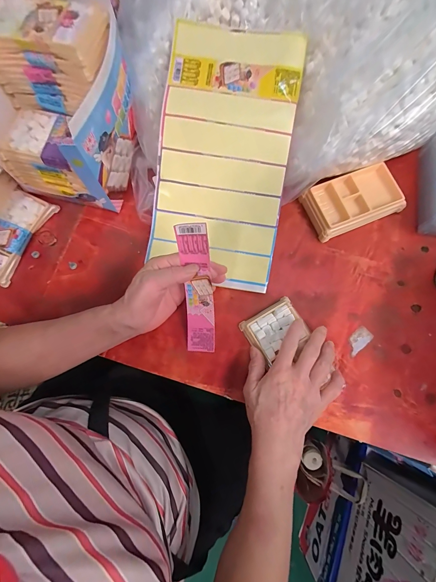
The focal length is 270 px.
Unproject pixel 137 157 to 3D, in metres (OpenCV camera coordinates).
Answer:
(-0.116, -0.192, 0.440)

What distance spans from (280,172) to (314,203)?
0.245ft

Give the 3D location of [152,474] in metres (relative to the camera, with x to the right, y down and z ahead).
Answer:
(-0.080, 0.233, 0.327)

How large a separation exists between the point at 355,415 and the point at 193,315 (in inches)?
10.00

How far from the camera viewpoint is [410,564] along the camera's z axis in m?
0.42

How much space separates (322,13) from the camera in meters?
0.38

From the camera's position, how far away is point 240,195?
1.294ft

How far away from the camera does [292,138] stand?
1.275 feet

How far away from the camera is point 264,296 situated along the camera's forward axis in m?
0.39

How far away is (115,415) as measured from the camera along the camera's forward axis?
361mm

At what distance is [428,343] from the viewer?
0.37 meters

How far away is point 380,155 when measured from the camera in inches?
15.44

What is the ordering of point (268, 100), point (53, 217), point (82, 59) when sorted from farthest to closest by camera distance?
point (53, 217) > point (268, 100) > point (82, 59)

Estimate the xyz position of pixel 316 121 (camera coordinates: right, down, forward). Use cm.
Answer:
(12.9, -21.2, 37.0)

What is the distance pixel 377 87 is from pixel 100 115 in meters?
0.33

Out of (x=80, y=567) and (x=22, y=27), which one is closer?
(x=80, y=567)

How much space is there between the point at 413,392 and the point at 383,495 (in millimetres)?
402

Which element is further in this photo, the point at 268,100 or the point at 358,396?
the point at 268,100

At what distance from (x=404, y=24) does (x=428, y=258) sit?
0.932 feet

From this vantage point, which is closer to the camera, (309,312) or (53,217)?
(309,312)

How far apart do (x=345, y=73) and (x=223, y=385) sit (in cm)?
41.1

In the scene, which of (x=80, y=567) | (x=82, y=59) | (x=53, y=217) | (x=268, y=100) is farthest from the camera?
(x=53, y=217)

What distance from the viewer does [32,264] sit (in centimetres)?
42.0
